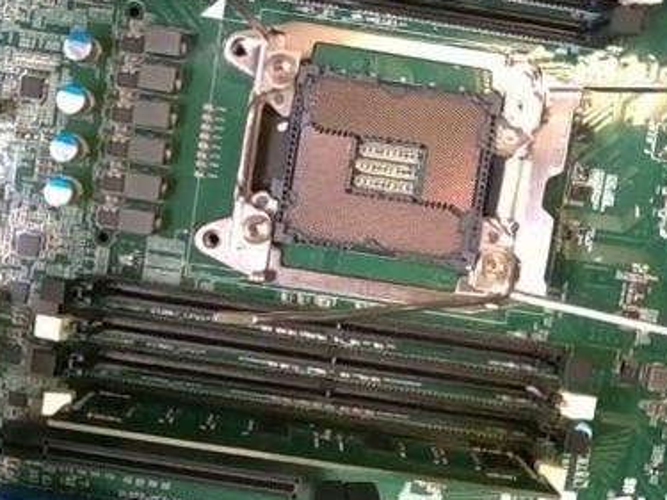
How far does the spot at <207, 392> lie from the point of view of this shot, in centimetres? Roughly 21.4 centimetres from the viewpoint.
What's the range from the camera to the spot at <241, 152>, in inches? I'd say 8.1 inches.
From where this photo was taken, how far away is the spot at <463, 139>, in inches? Looks like 8.2 inches.
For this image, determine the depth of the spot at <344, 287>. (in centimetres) Roughly 21.0 centimetres.
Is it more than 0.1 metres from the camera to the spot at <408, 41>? Yes
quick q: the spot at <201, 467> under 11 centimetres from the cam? No
